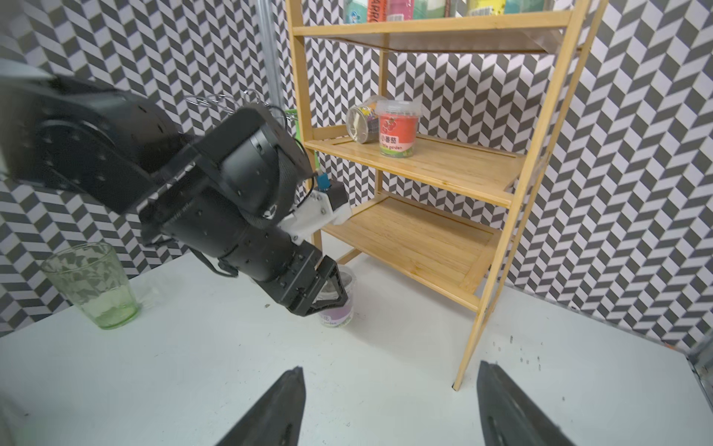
With the gripper as reference, the purple label seen at column 339, row 314 sits to the left.
The purple label seen at column 339, row 314 sits 18.5 inches from the camera.
